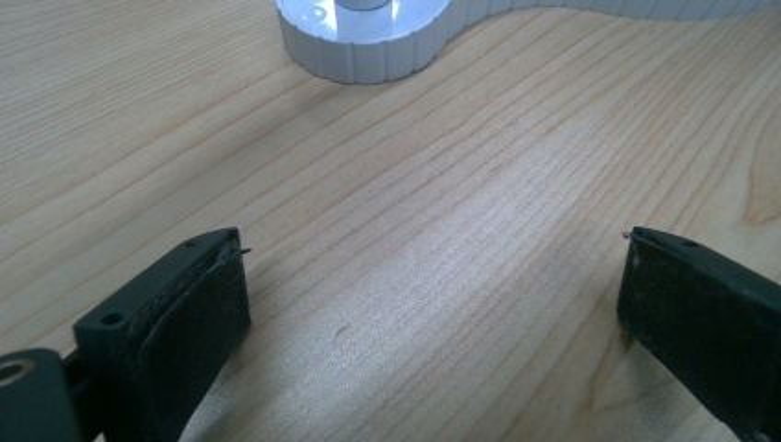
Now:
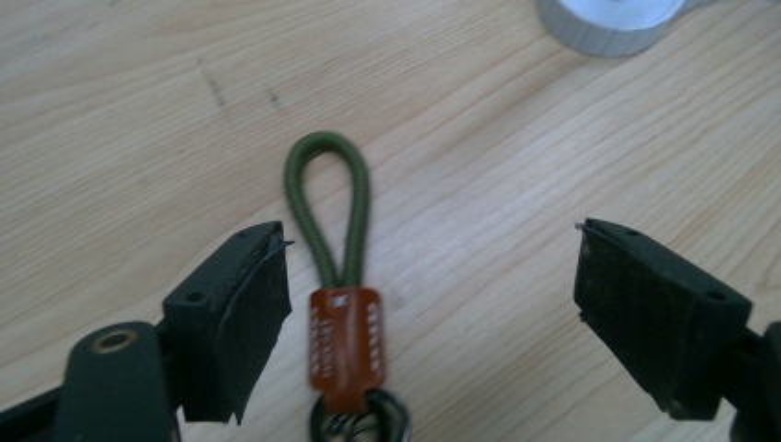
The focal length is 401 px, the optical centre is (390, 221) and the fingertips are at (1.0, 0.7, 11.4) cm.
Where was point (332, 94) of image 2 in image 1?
out of view
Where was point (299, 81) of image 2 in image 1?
out of view
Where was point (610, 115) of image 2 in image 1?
[364, 158]
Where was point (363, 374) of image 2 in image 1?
out of view
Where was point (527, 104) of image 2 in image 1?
[249, 153]
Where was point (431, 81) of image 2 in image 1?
[116, 135]
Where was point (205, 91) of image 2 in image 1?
out of view
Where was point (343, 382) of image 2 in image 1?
out of view
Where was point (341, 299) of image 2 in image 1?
out of view
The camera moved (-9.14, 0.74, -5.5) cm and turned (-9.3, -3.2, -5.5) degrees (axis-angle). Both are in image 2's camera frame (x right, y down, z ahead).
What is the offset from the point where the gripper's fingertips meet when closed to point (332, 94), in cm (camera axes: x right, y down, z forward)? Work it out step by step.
In image 1: out of view, so can't triangulate
Estimated depth ≈ 17.3 cm
Right of the camera = (x - centre x) · depth / focal length = (332 - 390) · 17.3 / 401 = -2.5 cm
Down from the camera = (y - centre y) · depth / focal length = (94 - 221) · 17.3 / 401 = -5.5 cm
From the fingertips = (right, down, depth) - fingertips = (-2.5, -5.5, 17.3) - (1.0, 0.7, 11.4) = (-3.5, -6.2, 5.9) cm
Between the fingers? no
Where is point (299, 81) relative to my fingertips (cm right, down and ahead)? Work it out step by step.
In image 1: out of view, so can't triangulate
Estimated depth ≈ 17.6 cm
Right of the camera = (x - centre x) · depth / focal length = (299 - 390) · 17.6 / 401 = -4.0 cm
Down from the camera = (y - centre y) · depth / focal length = (81 - 221) · 17.6 / 401 = -6.1 cm
From the fingertips = (right, down, depth) - fingertips = (-4.0, -6.1, 17.6) - (1.0, 0.7, 11.4) = (-5.0, -6.8, 6.2) cm
Between the fingers? no
